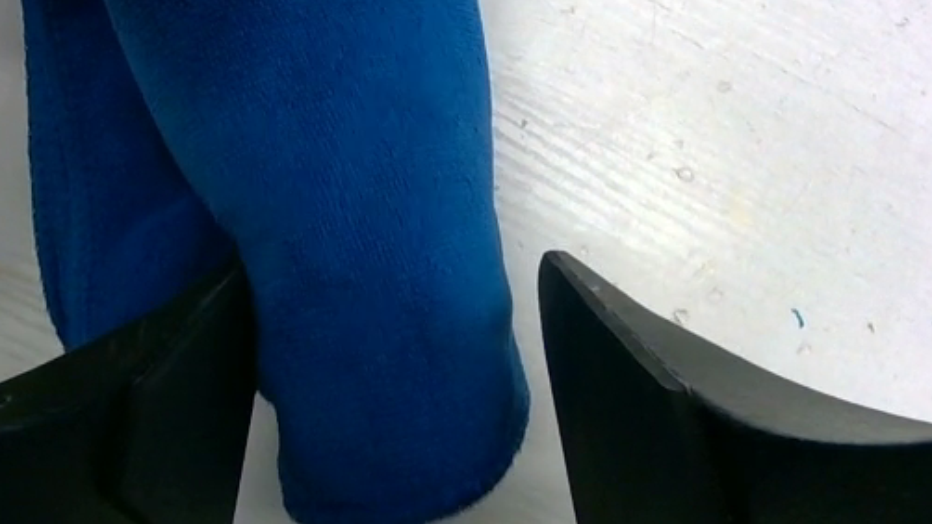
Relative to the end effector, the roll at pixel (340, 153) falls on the left.
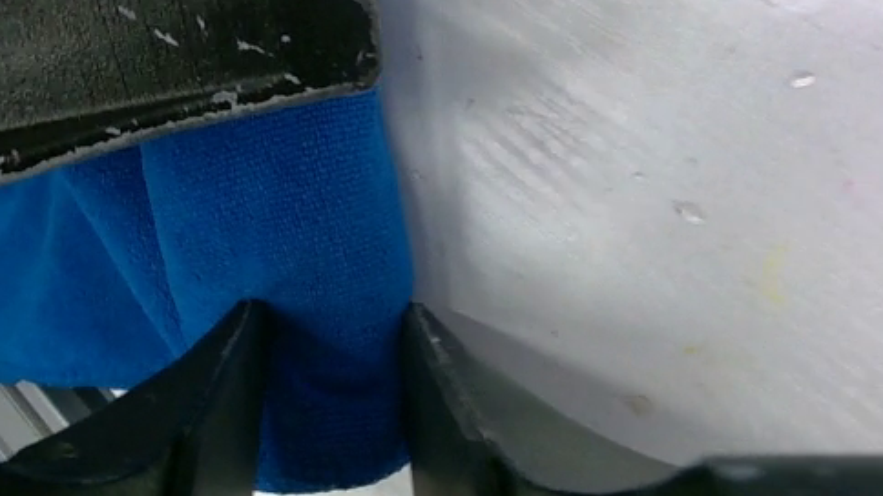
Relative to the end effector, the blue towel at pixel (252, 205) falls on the left.
